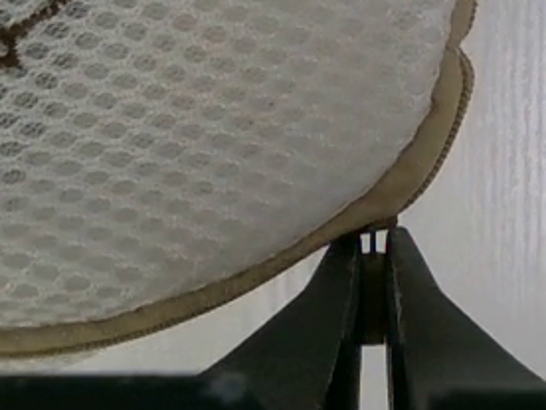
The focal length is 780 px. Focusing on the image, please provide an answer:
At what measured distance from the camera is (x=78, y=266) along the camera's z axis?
13.1cm

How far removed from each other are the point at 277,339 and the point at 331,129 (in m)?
0.044

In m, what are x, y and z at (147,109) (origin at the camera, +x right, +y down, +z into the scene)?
(-0.019, -0.015, 0.123)

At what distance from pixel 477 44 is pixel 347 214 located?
0.086 metres

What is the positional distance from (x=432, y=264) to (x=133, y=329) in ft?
0.332

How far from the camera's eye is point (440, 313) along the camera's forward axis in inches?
3.92

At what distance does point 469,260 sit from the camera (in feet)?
0.689

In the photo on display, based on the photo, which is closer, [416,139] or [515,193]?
[416,139]

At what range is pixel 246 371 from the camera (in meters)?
0.082

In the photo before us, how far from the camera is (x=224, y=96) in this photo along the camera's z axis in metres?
0.122

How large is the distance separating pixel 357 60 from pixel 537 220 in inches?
4.14

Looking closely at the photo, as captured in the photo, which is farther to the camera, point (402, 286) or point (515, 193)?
point (515, 193)

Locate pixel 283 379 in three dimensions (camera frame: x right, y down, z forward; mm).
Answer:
(1, 18, 80)

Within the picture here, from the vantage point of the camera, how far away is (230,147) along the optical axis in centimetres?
12.5

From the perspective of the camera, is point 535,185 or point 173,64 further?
point 535,185

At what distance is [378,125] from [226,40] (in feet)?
0.092

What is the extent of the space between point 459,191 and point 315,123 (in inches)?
3.62

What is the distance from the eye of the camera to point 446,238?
0.686 feet

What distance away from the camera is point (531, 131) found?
0.653ft

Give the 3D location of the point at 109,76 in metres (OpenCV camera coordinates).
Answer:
(-0.024, -0.020, 0.122)

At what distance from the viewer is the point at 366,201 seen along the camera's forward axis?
0.433ft
